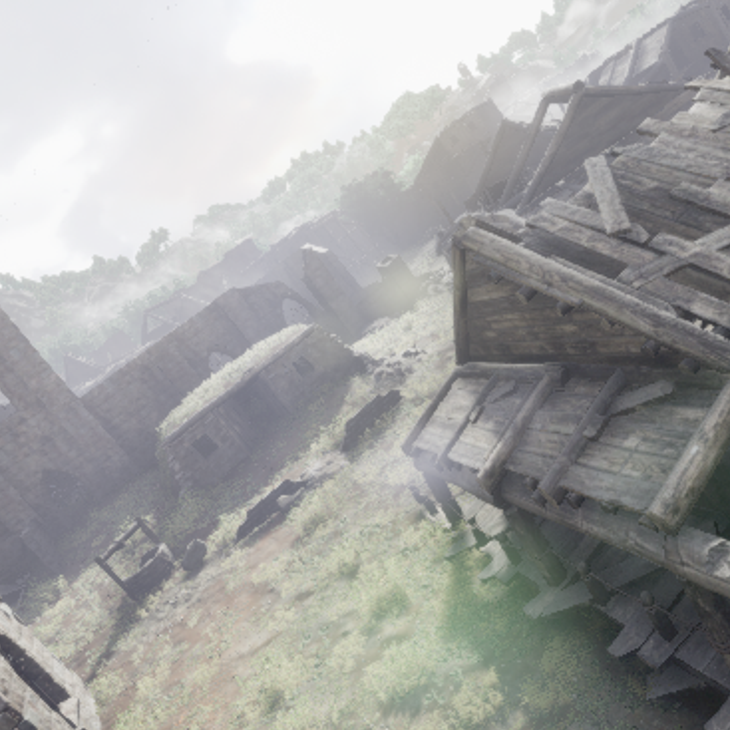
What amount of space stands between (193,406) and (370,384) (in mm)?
7839

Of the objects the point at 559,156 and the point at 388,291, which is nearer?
the point at 559,156

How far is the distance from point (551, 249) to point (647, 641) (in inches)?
253

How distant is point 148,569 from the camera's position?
2276 centimetres

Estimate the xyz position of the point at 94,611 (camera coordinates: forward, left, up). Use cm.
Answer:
(2397, 975, -898)

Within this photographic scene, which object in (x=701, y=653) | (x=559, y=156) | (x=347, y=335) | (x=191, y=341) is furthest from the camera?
(x=347, y=335)

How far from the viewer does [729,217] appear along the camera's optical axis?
9.68 m

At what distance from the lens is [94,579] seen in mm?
26074

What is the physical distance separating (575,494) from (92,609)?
20.8 metres

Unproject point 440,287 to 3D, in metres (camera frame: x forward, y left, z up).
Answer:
(41.21, -5.04, 5.05)

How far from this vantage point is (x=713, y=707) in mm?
8461

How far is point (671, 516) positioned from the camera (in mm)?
7363

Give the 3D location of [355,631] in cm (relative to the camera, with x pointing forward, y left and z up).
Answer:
(1455, 18, -608)

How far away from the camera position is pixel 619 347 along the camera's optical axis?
9.70m

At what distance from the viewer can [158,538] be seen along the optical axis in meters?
24.4

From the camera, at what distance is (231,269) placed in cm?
7623

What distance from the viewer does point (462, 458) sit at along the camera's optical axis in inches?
503

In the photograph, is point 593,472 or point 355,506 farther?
point 355,506

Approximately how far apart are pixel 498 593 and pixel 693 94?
825 inches

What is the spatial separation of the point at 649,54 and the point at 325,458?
33283 millimetres

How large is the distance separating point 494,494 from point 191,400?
19.9 metres

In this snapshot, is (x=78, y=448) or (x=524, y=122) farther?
(x=524, y=122)

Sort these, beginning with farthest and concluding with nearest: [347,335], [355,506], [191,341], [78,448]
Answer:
[347,335]
[191,341]
[78,448]
[355,506]
